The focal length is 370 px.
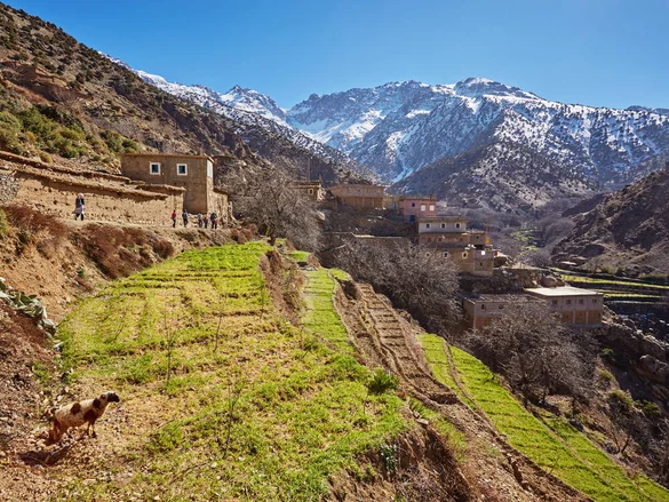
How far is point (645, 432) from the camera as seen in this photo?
20992 mm

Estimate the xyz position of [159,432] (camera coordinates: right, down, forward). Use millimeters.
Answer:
(-2417, 2512, 5195)

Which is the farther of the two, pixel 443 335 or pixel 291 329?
pixel 443 335

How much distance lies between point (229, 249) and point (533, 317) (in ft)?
69.3

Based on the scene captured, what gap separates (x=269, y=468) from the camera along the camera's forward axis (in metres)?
4.81

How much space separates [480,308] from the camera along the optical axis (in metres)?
30.0

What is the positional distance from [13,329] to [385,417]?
6541 mm

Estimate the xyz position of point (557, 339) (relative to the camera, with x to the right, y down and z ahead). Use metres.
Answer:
(14.22, 5.61, 23.78)

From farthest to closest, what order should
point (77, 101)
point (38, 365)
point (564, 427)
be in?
point (77, 101) → point (564, 427) → point (38, 365)

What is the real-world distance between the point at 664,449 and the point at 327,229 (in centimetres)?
3179

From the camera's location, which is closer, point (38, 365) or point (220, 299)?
point (38, 365)

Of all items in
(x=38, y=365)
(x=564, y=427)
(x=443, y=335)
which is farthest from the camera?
(x=443, y=335)

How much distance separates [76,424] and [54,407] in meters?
0.87

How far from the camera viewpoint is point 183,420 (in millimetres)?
5517

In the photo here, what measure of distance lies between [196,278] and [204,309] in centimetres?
296

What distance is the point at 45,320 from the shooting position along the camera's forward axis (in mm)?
7596

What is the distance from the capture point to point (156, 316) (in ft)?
30.7

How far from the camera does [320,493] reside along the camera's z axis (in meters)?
4.50

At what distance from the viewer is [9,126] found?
20.6 meters

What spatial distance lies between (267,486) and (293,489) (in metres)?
0.32

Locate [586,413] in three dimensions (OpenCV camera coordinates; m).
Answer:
(12.80, 8.26, 18.97)

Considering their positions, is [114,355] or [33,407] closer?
[33,407]

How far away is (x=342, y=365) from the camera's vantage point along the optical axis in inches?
310
